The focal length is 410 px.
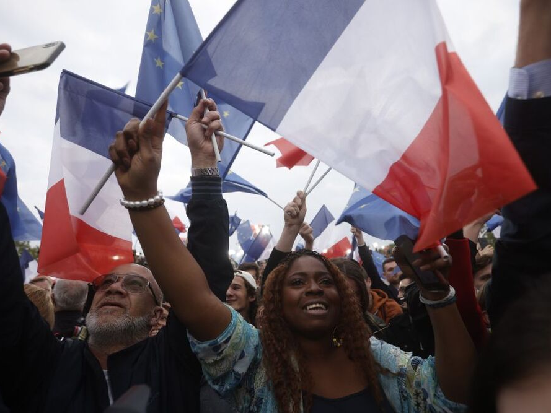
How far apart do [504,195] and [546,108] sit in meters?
0.24

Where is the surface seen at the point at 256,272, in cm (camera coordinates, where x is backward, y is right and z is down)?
(-535, -24, 86)

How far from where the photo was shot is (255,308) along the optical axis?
381cm

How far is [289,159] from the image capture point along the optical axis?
379cm

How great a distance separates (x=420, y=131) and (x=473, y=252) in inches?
36.7

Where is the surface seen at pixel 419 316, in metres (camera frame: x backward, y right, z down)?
(-2.00, 0.71, 0.54)

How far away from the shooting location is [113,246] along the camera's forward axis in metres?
2.80

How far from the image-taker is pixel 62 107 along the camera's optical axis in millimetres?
2690

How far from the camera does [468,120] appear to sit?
1.21 meters

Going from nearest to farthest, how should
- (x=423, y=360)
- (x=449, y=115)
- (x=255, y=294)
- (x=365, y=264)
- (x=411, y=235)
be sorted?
(x=449, y=115)
(x=423, y=360)
(x=411, y=235)
(x=255, y=294)
(x=365, y=264)

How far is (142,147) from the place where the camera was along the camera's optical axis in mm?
1587

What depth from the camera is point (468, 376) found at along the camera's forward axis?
147cm

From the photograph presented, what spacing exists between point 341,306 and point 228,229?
88cm

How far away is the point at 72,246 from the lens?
2702 millimetres

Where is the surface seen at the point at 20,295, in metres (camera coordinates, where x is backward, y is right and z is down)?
(-1.41, -0.86, 0.30)

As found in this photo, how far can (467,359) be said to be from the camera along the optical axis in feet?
4.81

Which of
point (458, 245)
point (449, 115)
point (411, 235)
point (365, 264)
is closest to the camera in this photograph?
point (449, 115)

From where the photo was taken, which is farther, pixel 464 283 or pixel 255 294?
pixel 255 294

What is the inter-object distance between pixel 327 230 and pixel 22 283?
22.7 feet

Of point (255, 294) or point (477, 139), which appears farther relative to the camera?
point (255, 294)

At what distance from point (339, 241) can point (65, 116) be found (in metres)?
6.01

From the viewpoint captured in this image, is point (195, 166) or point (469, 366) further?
point (195, 166)

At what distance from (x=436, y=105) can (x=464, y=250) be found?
1.81 feet
